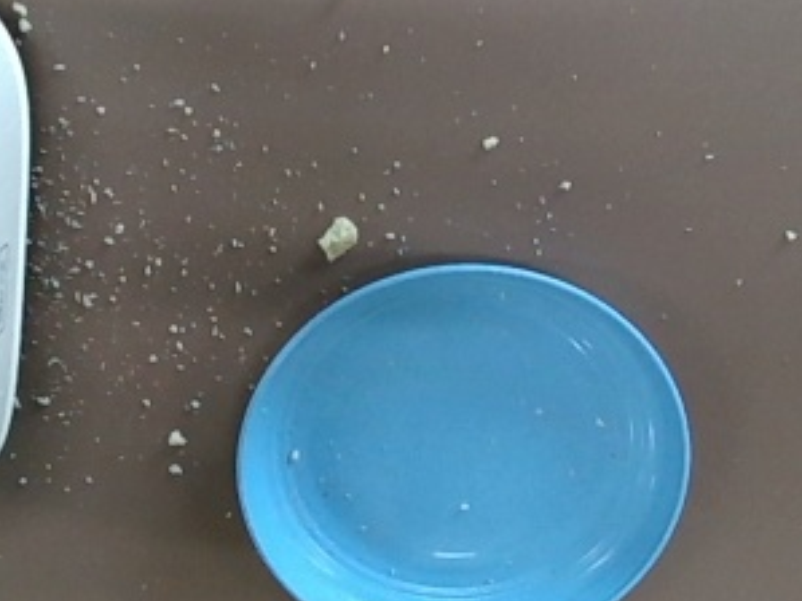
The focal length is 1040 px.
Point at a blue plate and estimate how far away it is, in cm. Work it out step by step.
Location: (468, 444)
Edge pixels: (240, 460), (688, 460)
Apparent span = 688 - 240 = 448 px
True span ≈ 19.7 cm
Depth = focal length × true span / apparent span = 1040 × 19.7 / 448 = 45.7 cm
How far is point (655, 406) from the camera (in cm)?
45.3
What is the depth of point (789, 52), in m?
0.42
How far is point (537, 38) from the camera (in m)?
0.42
